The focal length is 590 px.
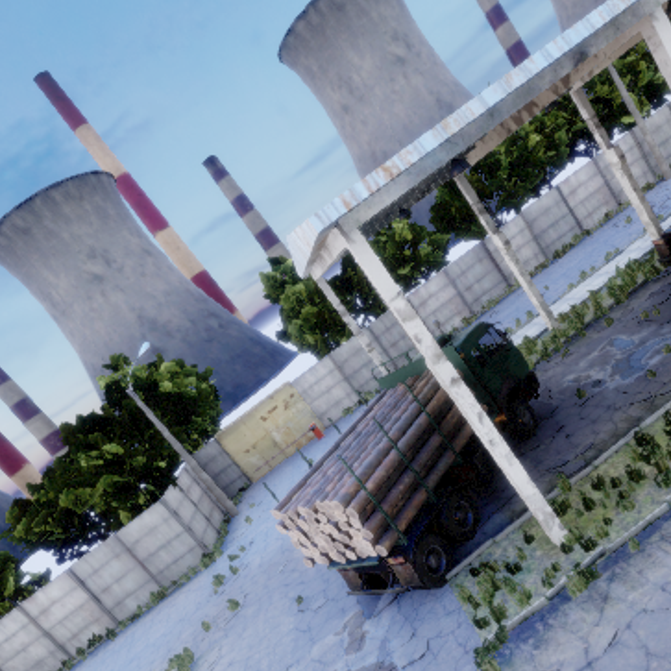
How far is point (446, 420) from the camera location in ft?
48.9

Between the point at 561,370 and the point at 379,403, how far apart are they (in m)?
7.60

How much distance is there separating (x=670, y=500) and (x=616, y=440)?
134 inches

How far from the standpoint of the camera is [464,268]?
37.9 meters

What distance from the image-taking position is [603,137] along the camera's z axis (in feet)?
80.9

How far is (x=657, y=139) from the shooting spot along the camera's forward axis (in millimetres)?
38466

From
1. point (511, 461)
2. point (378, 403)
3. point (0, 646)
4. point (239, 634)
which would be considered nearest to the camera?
point (511, 461)

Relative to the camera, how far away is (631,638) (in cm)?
847

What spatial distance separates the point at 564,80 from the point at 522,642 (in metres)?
12.7

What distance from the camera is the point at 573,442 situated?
1524 centimetres

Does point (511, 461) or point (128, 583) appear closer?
point (511, 461)

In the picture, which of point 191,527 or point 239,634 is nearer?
point 239,634

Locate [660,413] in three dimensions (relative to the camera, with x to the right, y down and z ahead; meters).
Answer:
(7.97, 1.91, 13.58)

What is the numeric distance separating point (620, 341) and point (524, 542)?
9.67 metres

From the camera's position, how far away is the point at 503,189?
4177 centimetres

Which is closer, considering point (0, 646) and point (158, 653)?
point (158, 653)

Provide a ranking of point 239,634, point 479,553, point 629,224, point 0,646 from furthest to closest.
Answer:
point 629,224 → point 0,646 → point 239,634 → point 479,553

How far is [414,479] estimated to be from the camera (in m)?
13.6

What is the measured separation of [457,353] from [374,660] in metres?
8.03

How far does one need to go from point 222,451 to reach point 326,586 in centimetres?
2095

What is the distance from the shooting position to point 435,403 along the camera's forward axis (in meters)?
14.8

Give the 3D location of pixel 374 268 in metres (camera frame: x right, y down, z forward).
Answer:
(0.77, -1.15, 11.01)

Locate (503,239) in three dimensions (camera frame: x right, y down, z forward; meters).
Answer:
(6.95, -3.78, 24.14)
